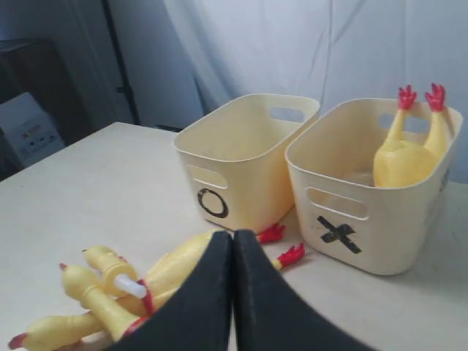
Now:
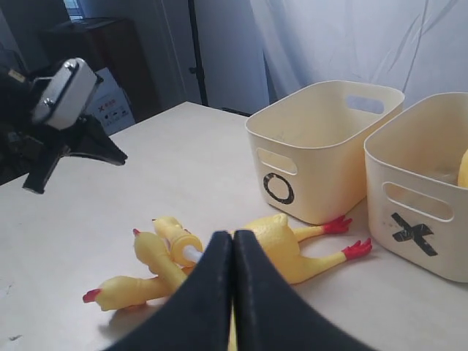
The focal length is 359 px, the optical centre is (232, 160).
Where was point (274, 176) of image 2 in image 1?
[207, 191]
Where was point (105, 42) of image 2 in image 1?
[24, 64]
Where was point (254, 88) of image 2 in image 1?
[186, 103]
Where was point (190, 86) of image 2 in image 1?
[120, 106]
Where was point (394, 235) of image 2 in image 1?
[322, 237]
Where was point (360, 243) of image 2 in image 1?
[293, 248]
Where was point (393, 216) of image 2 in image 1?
[318, 219]
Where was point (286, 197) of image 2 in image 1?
[220, 211]
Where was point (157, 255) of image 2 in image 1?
[87, 289]
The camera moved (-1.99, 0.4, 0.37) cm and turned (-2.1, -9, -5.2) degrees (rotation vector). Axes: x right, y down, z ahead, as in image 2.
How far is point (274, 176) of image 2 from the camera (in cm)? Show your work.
Match in image 1: (207, 191)
Lens distortion: small
Corrected for the turn = (207, 191) rotated by (2.1, 9, 5.2) degrees = (261, 178)
Parallax in x = 261 − 274 = -13 px
Pixels from centre = 261 − 232 = 29 px
Depth = (focal length × move right − pixels from centre × move ahead) / parallax = (359 × (-1.99) − 29 × 0.37) / (-13) = (-714.41 − 10.73) / (-13) = -725.14 / (-13) = 55.8 cm
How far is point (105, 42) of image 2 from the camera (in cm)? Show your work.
Match in image 1: (24, 64)
Lens distortion: small
Corrected for the turn = (24, 64) rotated by (2.1, 9, 5.2) degrees = (101, 42)
Parallax in x = 101 − 105 = -4 px, too small to triangulate
Estimated depth ≈ 189.6 cm
